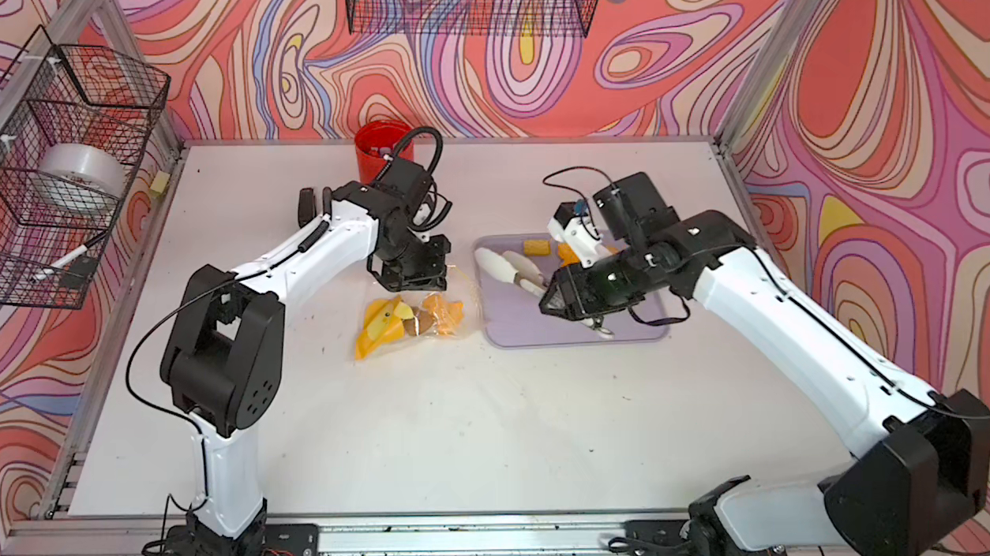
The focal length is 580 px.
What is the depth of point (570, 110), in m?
1.212
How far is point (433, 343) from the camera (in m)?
0.940
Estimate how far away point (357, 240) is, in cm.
62.9
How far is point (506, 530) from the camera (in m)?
0.782
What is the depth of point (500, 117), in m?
1.238
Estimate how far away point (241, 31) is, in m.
1.066
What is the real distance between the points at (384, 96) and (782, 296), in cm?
84.7
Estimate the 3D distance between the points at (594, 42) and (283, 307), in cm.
84.2
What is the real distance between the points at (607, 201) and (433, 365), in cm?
41.7
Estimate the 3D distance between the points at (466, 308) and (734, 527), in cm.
46.8
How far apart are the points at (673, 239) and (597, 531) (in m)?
0.472
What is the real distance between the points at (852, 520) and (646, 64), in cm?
86.4
